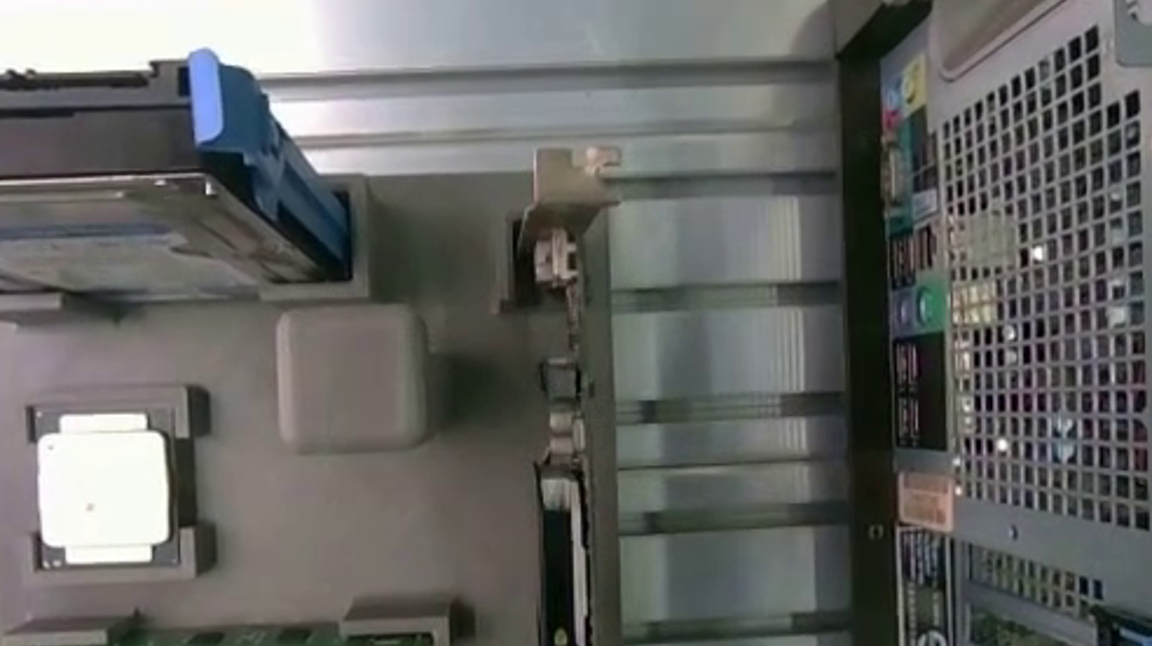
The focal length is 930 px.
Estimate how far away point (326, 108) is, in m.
0.321
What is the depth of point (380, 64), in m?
0.321
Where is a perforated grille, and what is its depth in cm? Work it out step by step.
Position in the image: (1045, 153)
Edge pixels: (1040, 60), (1050, 512)
Size in pixels = sqrt((1050 - 1040)^2 + (512 - 60)^2) = 452 px
Real size: about 10.9 cm
Distance = focal length * real size / size in pixels = 930 * 10.9 / 452 = 22.4 cm
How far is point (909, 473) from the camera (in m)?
0.301
